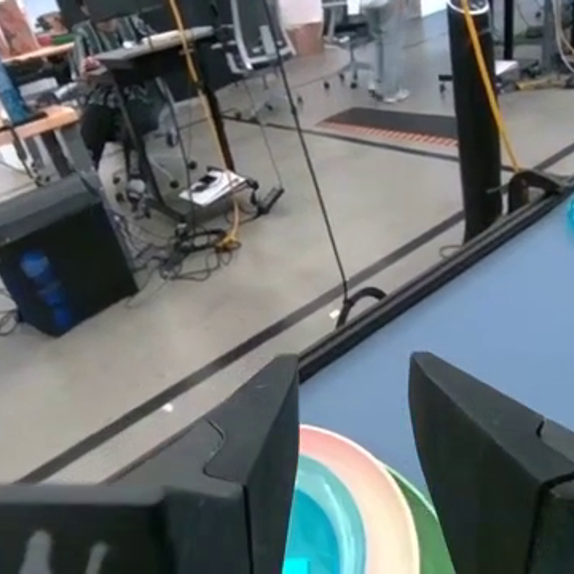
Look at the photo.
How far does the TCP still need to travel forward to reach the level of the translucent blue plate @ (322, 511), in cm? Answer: It's 15.6 cm.
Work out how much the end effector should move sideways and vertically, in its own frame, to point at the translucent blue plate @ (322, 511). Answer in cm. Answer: Move 0.2 cm right and 18.0 cm down.
